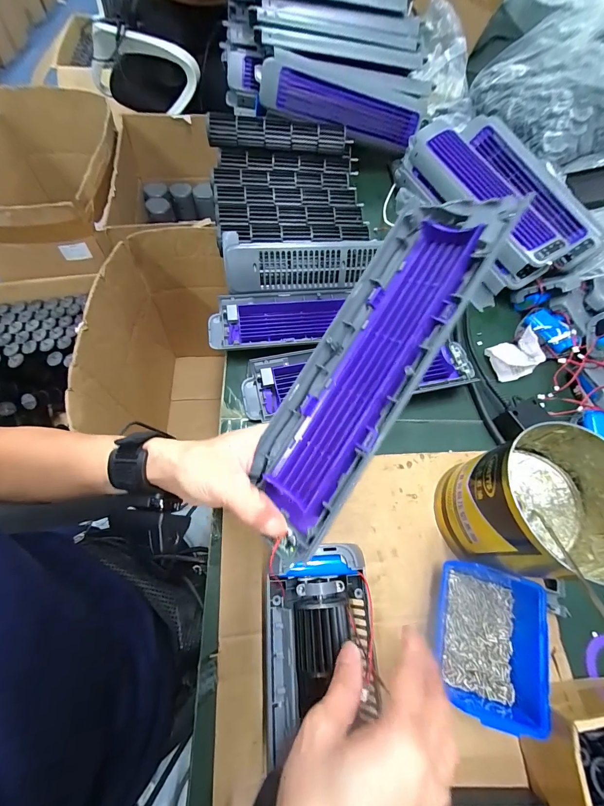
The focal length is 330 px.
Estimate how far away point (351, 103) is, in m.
0.508
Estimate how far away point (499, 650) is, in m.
0.271
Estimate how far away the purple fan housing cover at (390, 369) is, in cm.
22.8
